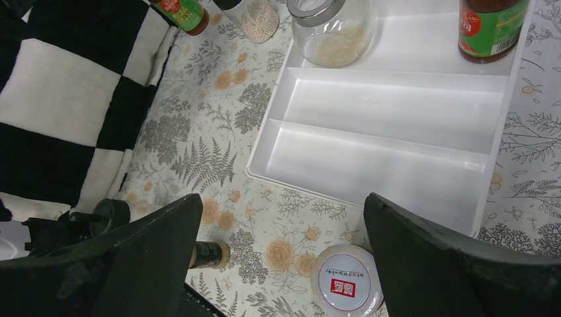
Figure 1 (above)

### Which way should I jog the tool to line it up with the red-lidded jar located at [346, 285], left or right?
Right

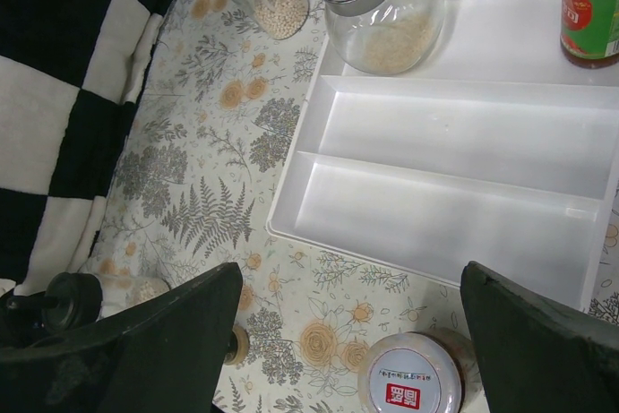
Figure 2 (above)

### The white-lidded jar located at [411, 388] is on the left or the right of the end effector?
Right

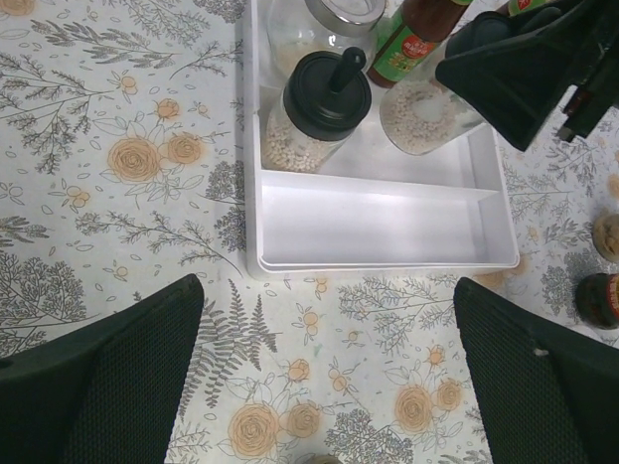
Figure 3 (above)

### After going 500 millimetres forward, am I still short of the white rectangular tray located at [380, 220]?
No

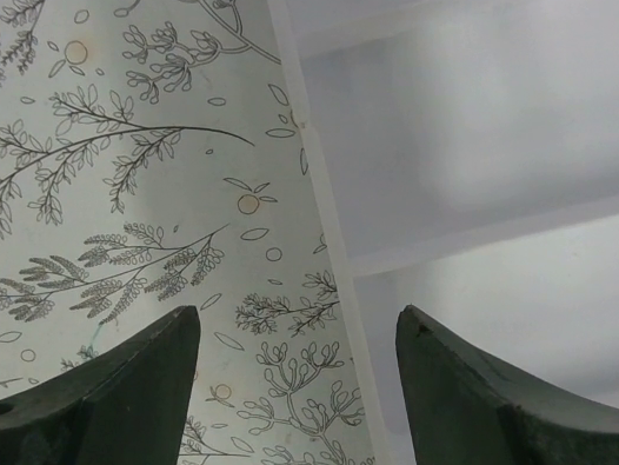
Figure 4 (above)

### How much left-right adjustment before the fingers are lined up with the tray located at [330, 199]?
Right: 13 millimetres

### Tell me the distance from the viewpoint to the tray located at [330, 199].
About 202 millimetres

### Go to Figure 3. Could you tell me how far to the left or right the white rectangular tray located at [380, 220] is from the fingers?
Right: 45 millimetres

